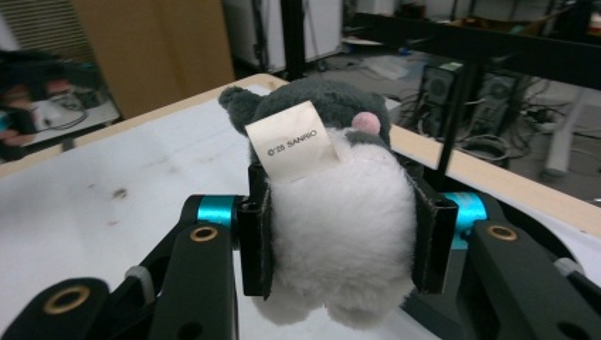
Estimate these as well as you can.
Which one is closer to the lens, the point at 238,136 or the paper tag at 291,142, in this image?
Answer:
the paper tag at 291,142
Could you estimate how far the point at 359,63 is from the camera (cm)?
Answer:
258.2 cm
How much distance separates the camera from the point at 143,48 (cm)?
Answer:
166.7 cm
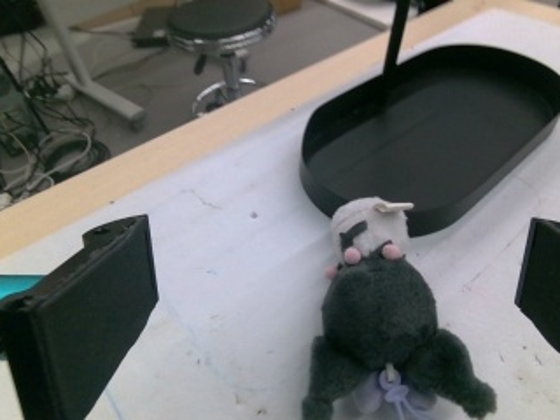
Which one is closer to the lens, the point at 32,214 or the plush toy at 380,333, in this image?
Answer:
the plush toy at 380,333
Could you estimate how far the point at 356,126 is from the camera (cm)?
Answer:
37.1 cm
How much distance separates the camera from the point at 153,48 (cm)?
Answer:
200.4 cm
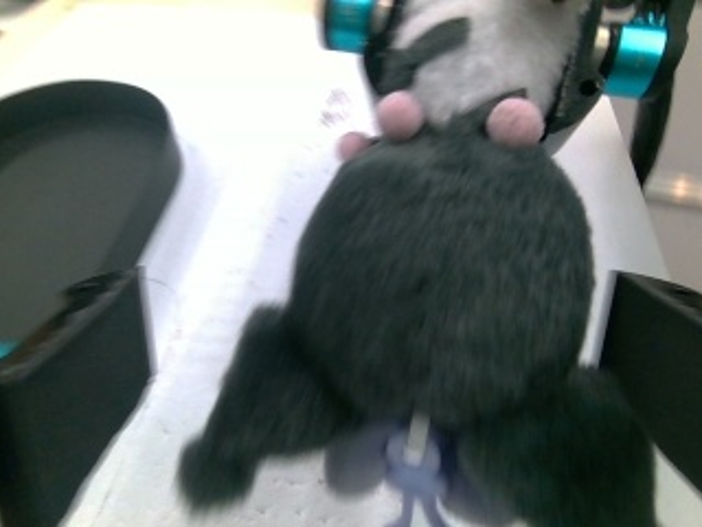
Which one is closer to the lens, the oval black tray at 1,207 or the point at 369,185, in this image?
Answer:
the point at 369,185
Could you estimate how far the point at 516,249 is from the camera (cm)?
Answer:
8.5 cm
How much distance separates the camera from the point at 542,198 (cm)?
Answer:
8.8 cm
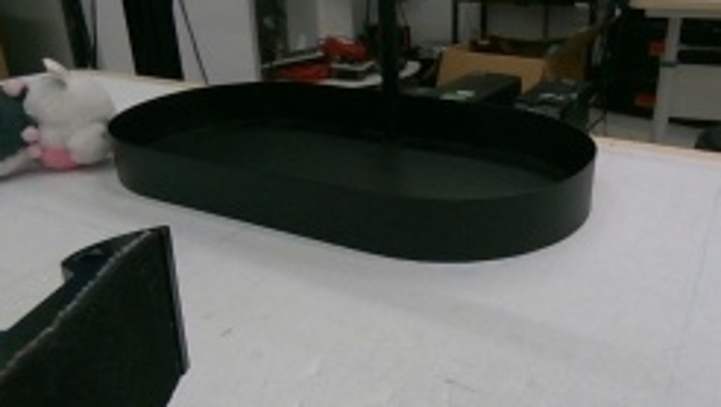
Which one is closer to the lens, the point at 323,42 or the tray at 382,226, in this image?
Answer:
the tray at 382,226
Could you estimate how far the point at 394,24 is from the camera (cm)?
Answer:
39.8 cm
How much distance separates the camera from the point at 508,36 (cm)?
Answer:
321.5 cm
